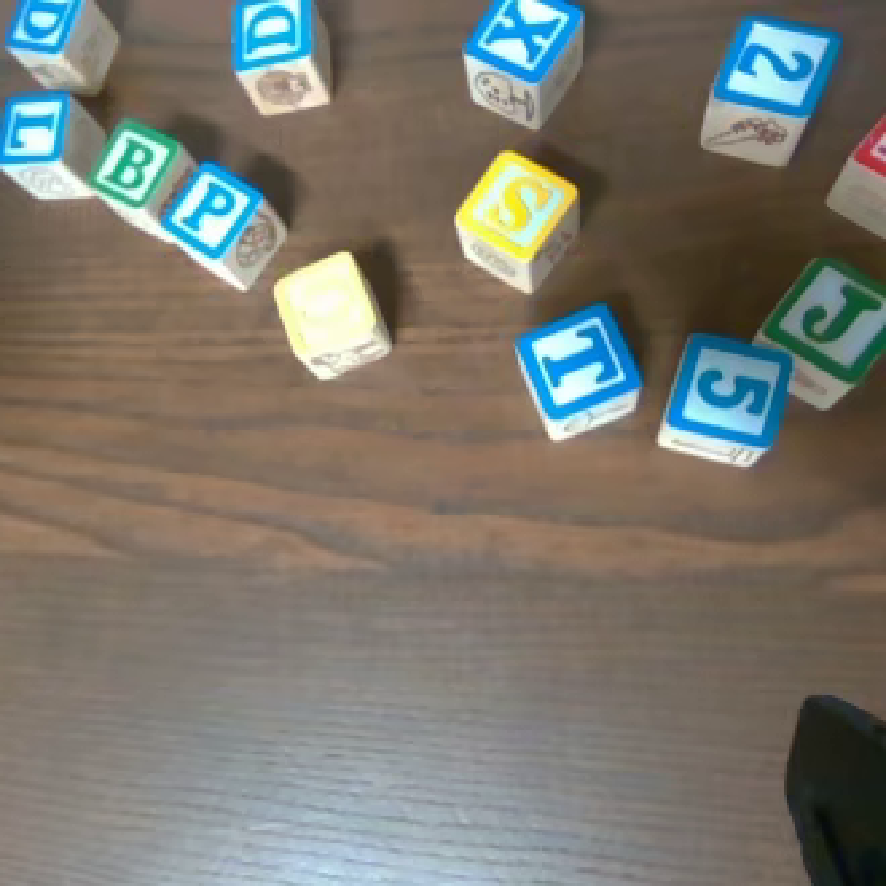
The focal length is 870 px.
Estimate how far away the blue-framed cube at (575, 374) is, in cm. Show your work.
Real span ~ 3.1 cm
Opposite edges: (533, 392), (630, 352)
Apparent span = sqrt((630 - 533)**2 + (392 - 352)**2) = 105 px
Distance = focal length * real span / apparent span = 870 * 3.1 / 105 = 25.7 cm
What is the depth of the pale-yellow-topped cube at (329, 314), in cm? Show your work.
Real span ~ 3.9 cm
Opposite edges: (309, 265), (353, 369)
Apparent span = sqrt((353 - 309)**2 + (369 - 265)**2) = 113 px
Distance = focal length * real span / apparent span = 870 * 3.9 / 113 = 30.0 cm
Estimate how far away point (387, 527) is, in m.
0.307
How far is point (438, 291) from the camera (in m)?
0.317
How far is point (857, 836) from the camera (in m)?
0.083
